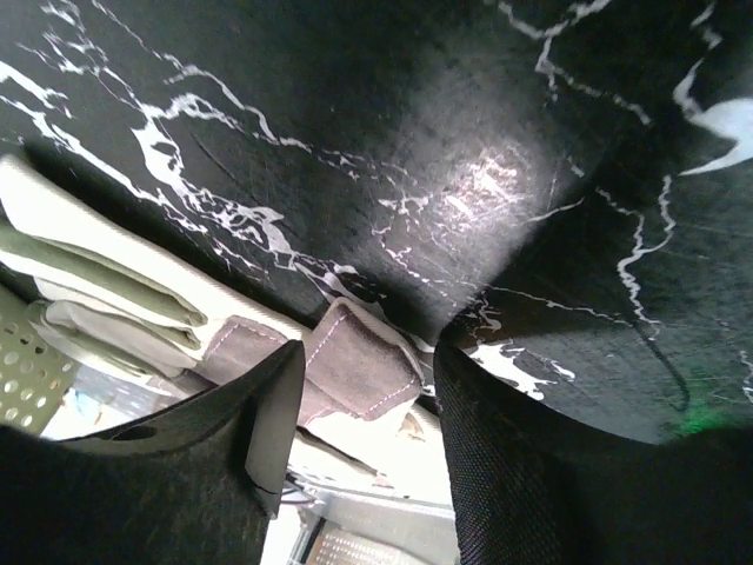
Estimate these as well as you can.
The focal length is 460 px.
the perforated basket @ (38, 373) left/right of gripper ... Left.
